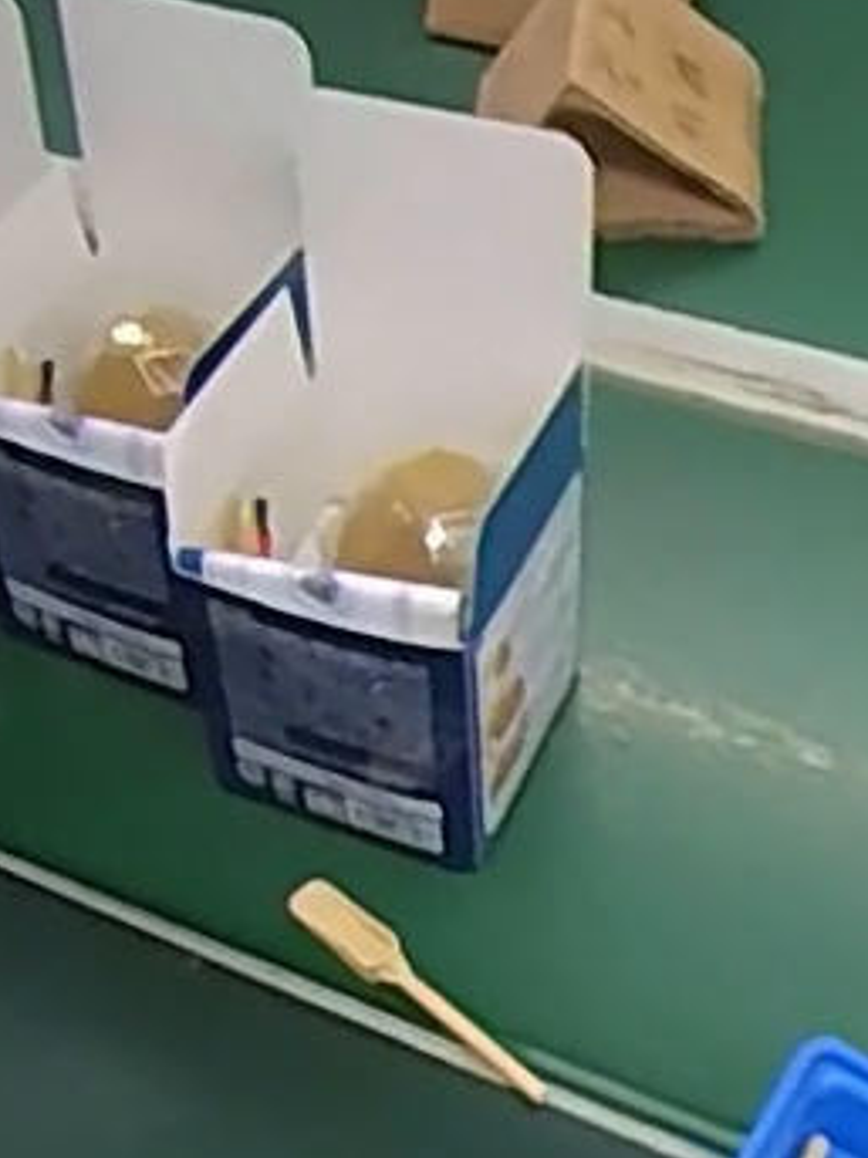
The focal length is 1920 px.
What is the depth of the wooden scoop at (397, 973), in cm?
49.3
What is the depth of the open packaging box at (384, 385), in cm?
50.2
